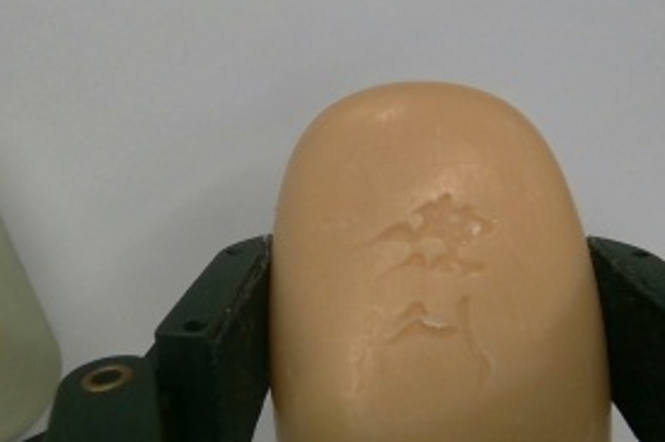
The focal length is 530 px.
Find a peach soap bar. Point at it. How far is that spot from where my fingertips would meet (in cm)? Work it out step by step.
Where the fingertips would meet: at (419, 279), depth ≈ 11.4 cm
Peach soap bar: at (441, 392), depth ≈ 7.3 cm
Ahead = object depth - fingertip depth = 7.3 - 11.4 = -4.1 cm
Right of the fingertips ≈ 0.0 cm
Down from the fingertips ≈ 1.3 cm
Total distance = sqrt(ahead^2 + right^2 + down^2) = sqrt((-4.1)^2 + 0.0^2 + 1.3^2) = 4.3 cm
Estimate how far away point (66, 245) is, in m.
0.19
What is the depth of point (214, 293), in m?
0.08
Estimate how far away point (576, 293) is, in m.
0.08
